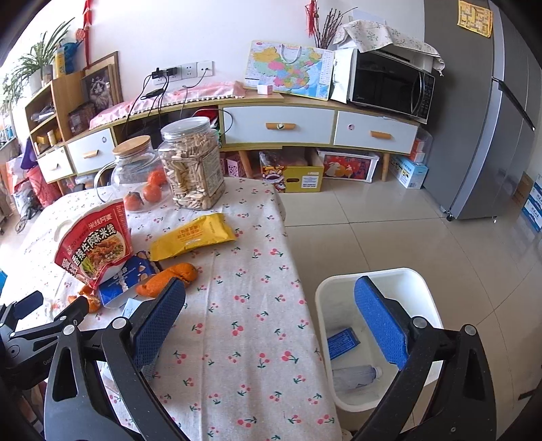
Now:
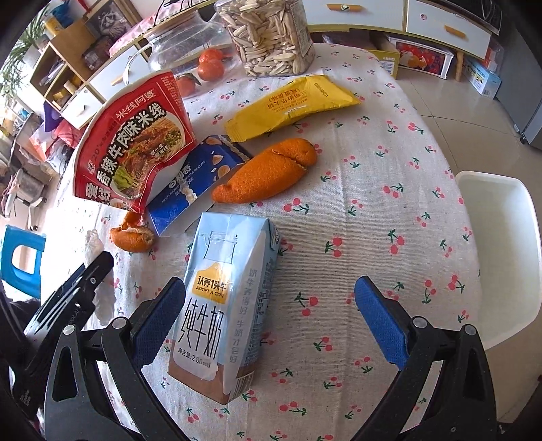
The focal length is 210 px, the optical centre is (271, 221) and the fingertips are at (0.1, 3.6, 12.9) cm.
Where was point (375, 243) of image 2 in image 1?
[222, 328]
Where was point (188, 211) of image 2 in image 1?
[122, 295]
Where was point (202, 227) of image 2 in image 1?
[127, 305]
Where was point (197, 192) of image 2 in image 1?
[128, 285]
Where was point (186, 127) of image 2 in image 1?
[127, 243]
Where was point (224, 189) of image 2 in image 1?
[142, 287]
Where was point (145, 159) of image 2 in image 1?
[101, 258]
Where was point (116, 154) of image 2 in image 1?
[85, 249]
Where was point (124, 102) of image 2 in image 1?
[94, 217]
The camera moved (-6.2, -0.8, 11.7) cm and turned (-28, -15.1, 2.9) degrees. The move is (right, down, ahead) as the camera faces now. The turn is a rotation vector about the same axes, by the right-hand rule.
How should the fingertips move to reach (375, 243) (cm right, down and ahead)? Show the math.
Same point in image 1: (222, 328)
Lens distortion: too large to triangulate
Depth ≈ 13.2 cm
Right of the camera ≈ 7.2 cm
Down from the camera ≈ 1.5 cm
From the fingertips = (right, down, depth) - fingertips = (7.2, 1.5, 13.2) - (0.1, 3.6, 12.9) = (7.1, -2.1, 0.3) cm
Between the fingers? no
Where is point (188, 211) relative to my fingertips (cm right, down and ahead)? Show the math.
Same point in image 1: (122, 295)
Lens distortion: too large to triangulate
Depth ≈ 16.1 cm
Right of the camera ≈ -6.8 cm
Down from the camera ≈ -0.8 cm
From the fingertips = (right, down, depth) - fingertips = (-6.8, -0.8, 16.1) - (0.1, 3.6, 12.9) = (-6.9, -4.4, 3.2) cm
Between the fingers? no
